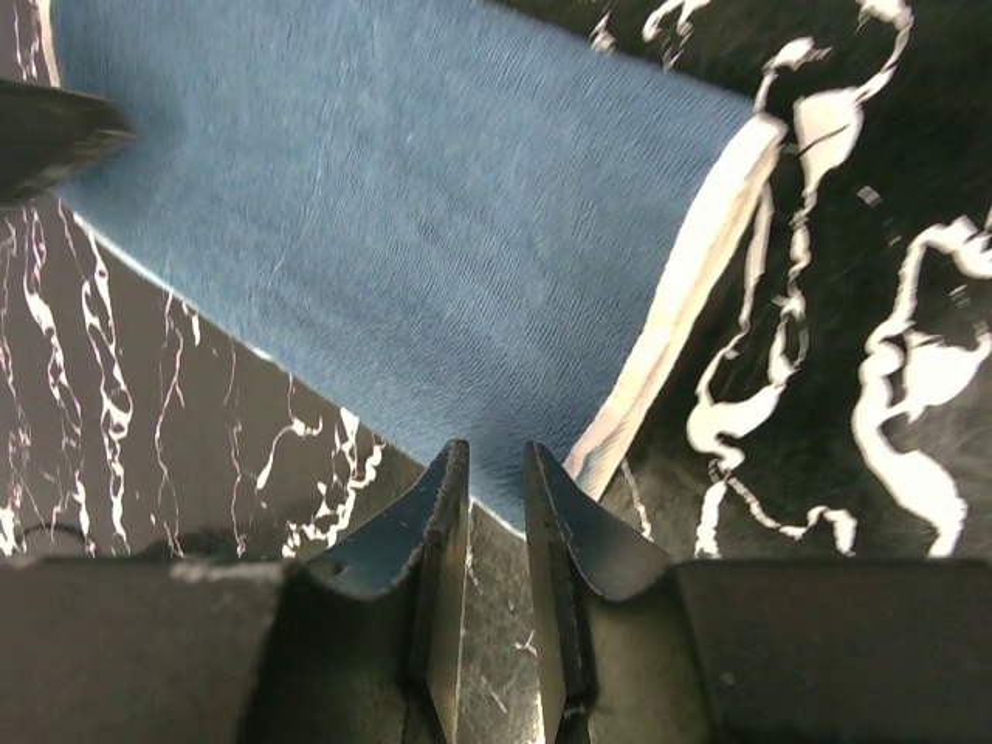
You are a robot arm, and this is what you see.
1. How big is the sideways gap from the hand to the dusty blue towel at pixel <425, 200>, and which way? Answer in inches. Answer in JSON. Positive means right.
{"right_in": -0.8}
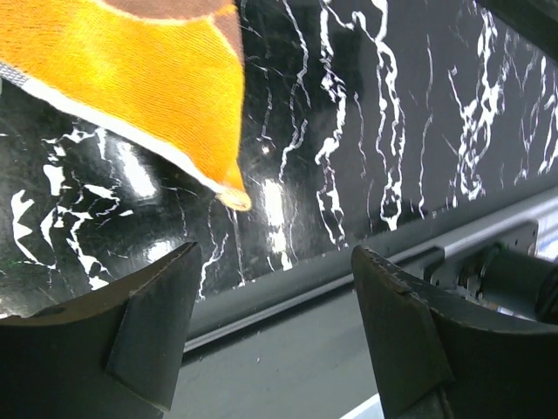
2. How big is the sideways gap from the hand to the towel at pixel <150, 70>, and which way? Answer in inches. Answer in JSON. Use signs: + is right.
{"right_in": -2.3}
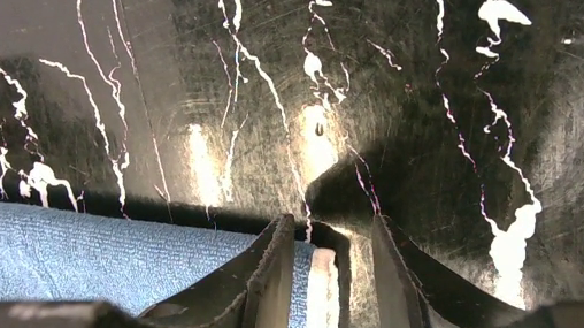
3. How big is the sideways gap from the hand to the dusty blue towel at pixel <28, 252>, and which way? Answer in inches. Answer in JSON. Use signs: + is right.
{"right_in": -4.8}
